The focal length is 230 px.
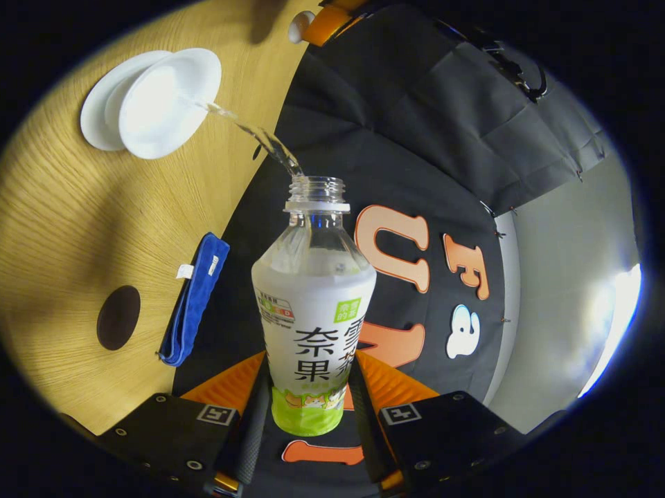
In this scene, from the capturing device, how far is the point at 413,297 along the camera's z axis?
0.624 m

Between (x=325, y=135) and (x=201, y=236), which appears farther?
(x=325, y=135)

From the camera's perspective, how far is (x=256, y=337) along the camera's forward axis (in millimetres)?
445

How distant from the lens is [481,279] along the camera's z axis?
85.8cm

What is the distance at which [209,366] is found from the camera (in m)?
0.381

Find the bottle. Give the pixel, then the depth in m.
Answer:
(314, 303), 0.077 m

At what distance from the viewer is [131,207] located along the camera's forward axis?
131mm

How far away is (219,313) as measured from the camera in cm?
44.0

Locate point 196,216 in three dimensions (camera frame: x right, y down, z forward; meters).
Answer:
(-0.220, -0.062, 0.310)

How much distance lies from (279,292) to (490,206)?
156.7cm

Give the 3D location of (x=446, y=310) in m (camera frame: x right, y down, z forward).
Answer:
(0.404, 0.236, 0.678)

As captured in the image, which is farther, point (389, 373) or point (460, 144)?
point (460, 144)

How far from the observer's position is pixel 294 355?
88 mm

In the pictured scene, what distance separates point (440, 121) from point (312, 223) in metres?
1.107

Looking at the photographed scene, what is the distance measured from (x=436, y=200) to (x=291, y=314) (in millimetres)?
933

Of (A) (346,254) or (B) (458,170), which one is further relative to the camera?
(B) (458,170)

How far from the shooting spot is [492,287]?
2.937ft

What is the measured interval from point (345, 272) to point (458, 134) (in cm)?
116.5
